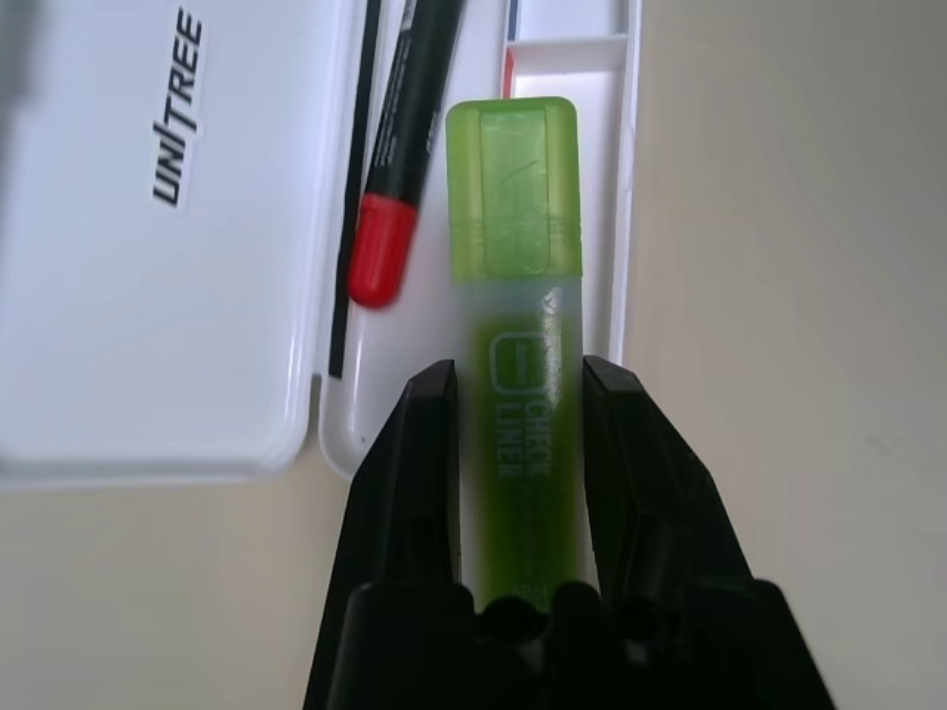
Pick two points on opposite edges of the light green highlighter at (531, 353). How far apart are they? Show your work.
Actual size ~ 2.3 cm
Edge pixels: (461, 356), (580, 352)
Size in the image = sqrt((580 - 461)**2 + (356 - 352)**2) = 119 px
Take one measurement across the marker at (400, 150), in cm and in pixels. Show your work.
Actual size ~ 1.6 cm
Edge pixels: (375, 145), (427, 156)
Size in the image = sqrt((427 - 375)**2 + (156 - 145)**2) = 53 px
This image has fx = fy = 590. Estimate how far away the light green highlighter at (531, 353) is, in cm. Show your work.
Depth = focal length * actual size / size in the image = 590 * 2.3 / 119 = 11.4 cm
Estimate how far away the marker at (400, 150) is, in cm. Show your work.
Depth = focal length * actual size / size in the image = 590 * 1.6 / 53 = 17.8 cm
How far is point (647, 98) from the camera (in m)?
0.18
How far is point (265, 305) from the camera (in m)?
0.17
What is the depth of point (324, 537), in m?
0.18
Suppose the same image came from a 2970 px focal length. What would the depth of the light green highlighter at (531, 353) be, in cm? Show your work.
Depth = focal length * actual size / size in the image = 2970 * 2.3 / 119 = 57.4 cm
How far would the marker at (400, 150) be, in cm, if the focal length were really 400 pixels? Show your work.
Depth = focal length * actual size / size in the image = 400 * 1.6 / 53 = 12.1 cm
